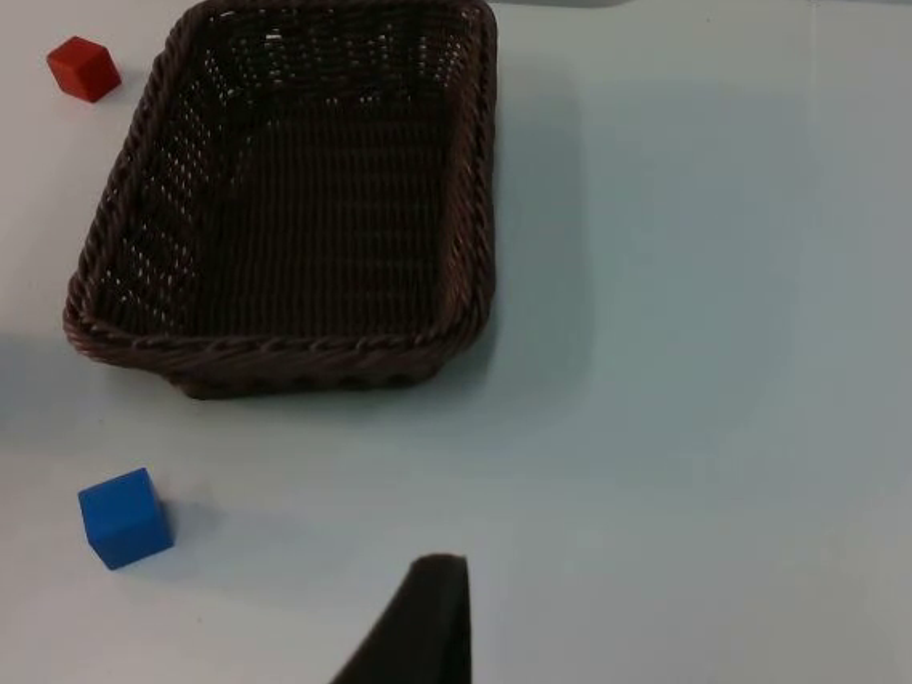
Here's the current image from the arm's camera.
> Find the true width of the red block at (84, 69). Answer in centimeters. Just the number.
4.0
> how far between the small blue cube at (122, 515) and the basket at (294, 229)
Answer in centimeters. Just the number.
20.3
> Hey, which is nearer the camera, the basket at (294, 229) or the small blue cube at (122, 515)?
small blue cube
